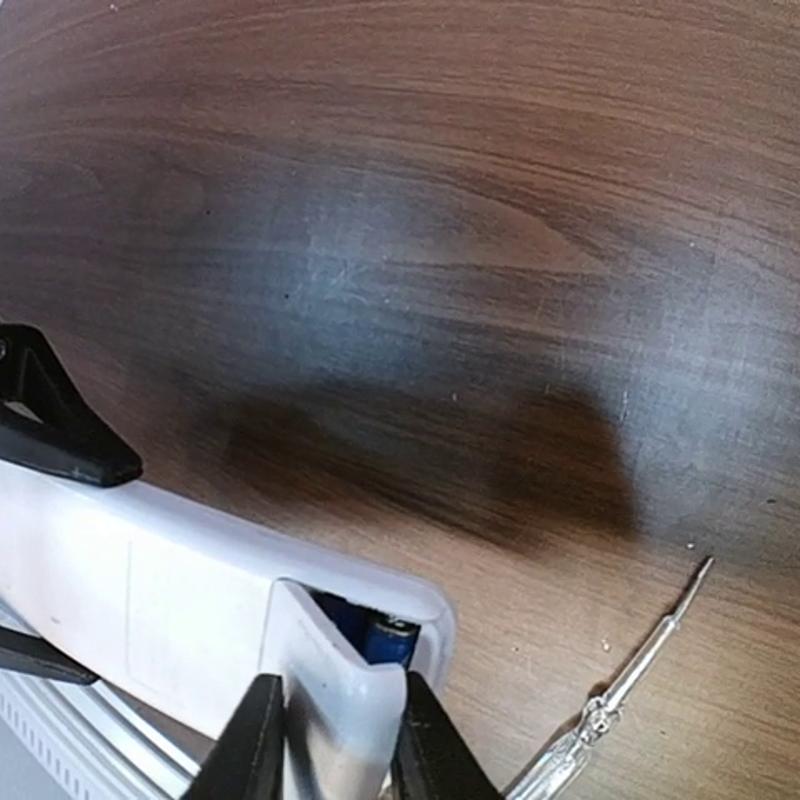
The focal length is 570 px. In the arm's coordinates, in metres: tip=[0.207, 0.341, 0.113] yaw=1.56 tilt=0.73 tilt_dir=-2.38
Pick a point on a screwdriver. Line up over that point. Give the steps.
Screwdriver: at (565, 757)
Where the gripper would land: (337, 699)
Offset right in the image ≈ 0.030 m
Offset up in the image ≈ -0.065 m
Image right, in the arm's axes = (cos(yaw), sin(yaw)) = (cos(1.56), sin(1.56)) = (0.011, 1.000)
Image up, in the arm's axes = (-sin(yaw), cos(yaw)) = (-1.000, 0.011)
Move = offset right * image right + offset up * image up = 0.030 * (0.011, 1.000) + (-0.065) * (-1.000, 0.011) = (0.065, 0.029) m
New position = tip + move = (0.207, 0.341) + (0.065, 0.029) = (0.272, 0.370) m
Distance to move = sqrt(0.065^2 + 0.029^2) = 0.071 m
Lined up before moving (within 0.02 m)? 0.071 >= 0.02, so no
